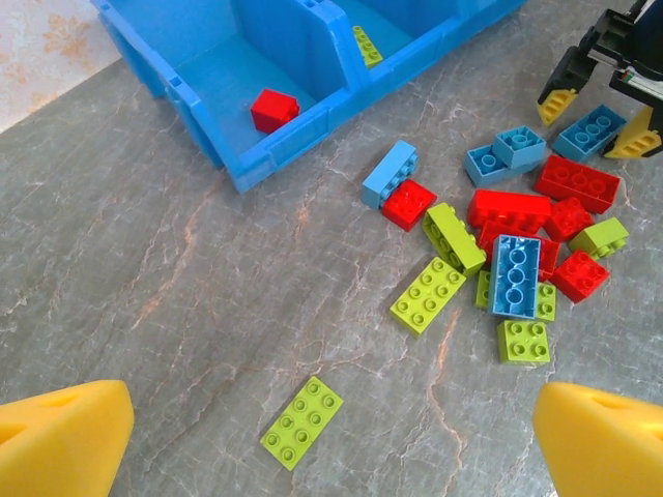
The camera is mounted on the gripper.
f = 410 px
the green brick near (307, 414) long side: 0.06 metres
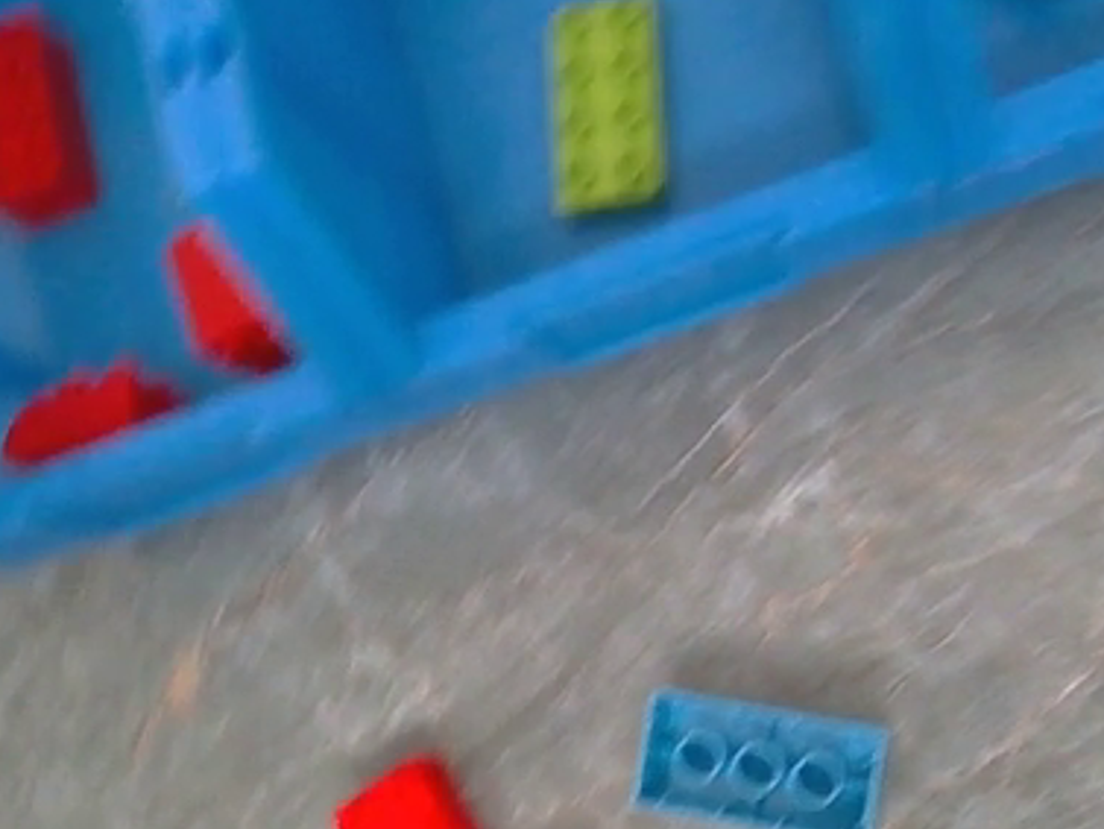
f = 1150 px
the blue brick near (730, 763) long side: 0.06 metres
